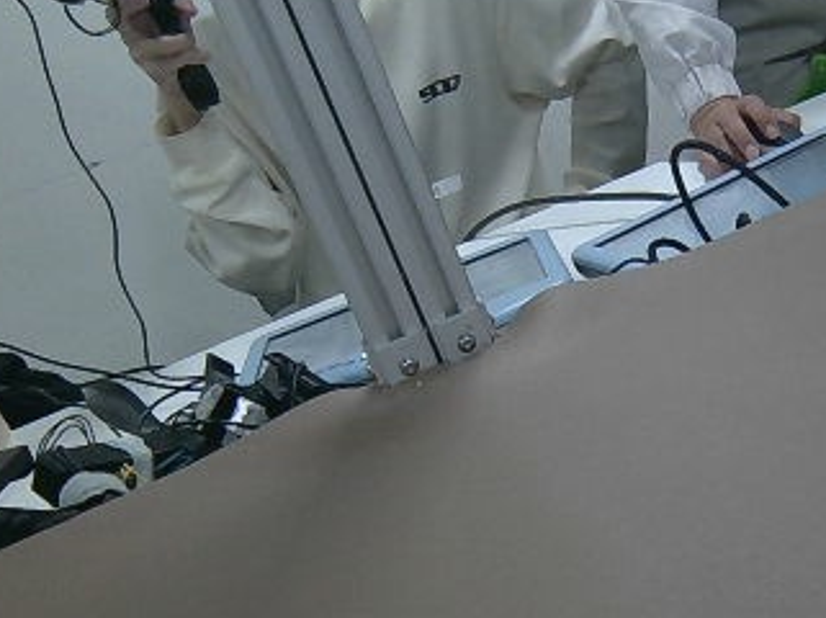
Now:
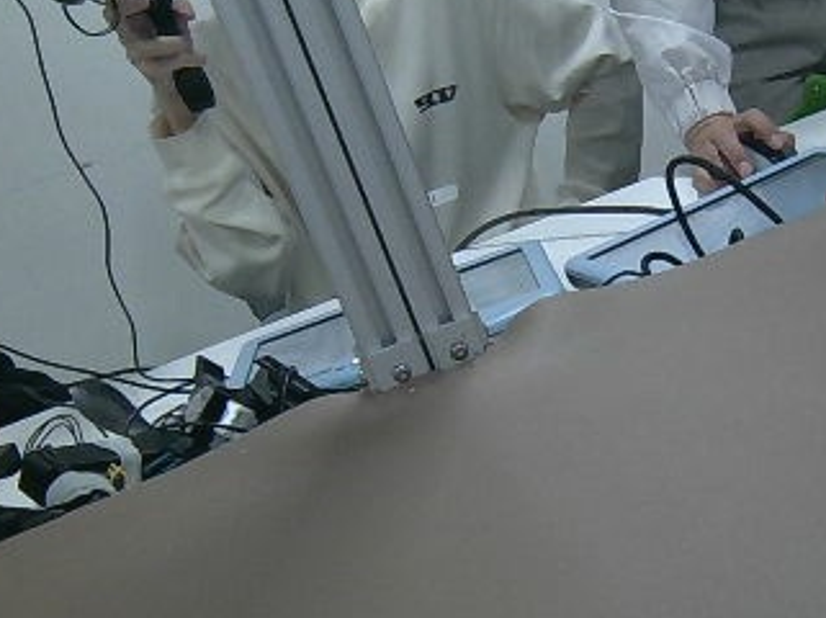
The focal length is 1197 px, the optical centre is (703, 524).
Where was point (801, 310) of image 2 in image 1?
[808, 294]
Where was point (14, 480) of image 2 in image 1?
[27, 482]
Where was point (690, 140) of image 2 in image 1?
[695, 124]
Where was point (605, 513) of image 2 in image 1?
[614, 504]
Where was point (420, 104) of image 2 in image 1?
[424, 95]
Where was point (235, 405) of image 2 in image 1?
[245, 402]
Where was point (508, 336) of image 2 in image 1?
[515, 326]
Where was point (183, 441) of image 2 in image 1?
[195, 439]
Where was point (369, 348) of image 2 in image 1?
[376, 342]
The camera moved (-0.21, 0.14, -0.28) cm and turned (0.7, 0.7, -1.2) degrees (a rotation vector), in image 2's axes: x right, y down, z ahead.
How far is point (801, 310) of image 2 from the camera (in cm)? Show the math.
Match in image 1: (808, 294)
Lens distortion: small
Corrected for the turn = (808, 294) rotated by (-0.7, -0.7, 1.2) degrees = (798, 311)
Disparity in x = 798 − 801 = -3 px, too small to triangulate
Depth by eye ≈ 58.8 cm
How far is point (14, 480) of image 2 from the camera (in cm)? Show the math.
Match in image 1: (27, 482)
Lens distortion: small
Corrected for the turn = (27, 482) rotated by (-0.7, -0.7, 1.2) degrees = (9, 482)
Disparity in x = 9 − 14 = -5 px, too small to triangulate
Depth by eye ≈ 73.5 cm
